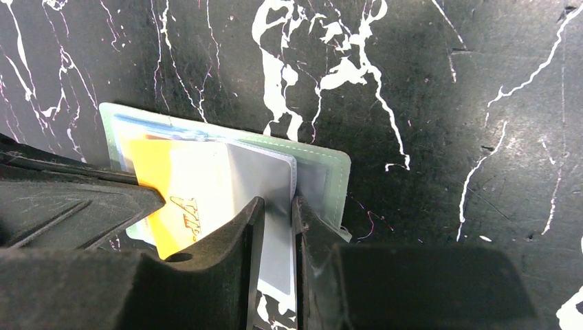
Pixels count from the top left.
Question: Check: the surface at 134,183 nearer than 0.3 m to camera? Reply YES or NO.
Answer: YES

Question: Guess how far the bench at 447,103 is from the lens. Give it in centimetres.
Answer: Close to 10.9 cm.

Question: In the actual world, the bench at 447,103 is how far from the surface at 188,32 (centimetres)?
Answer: That's roughly 11.9 cm.

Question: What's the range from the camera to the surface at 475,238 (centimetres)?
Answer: Close to 12.5 cm.

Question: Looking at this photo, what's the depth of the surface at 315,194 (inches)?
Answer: It's about 5.8 in away.

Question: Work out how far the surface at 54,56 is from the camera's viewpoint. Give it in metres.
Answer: Looks like 0.190 m.

